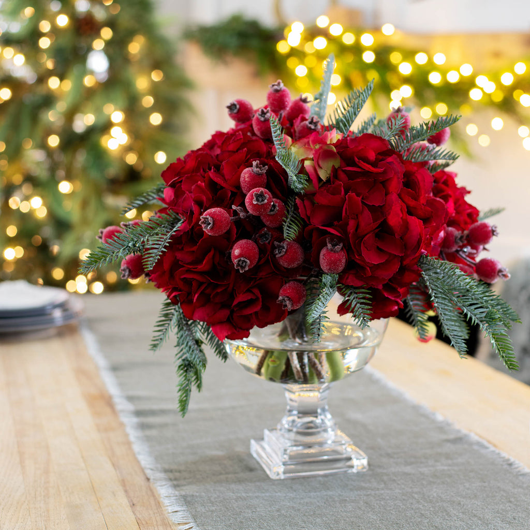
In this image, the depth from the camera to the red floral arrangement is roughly 33 inches.
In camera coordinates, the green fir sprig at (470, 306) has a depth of 35 inches.
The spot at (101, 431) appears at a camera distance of 42 inches.
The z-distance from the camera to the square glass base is 38 inches.
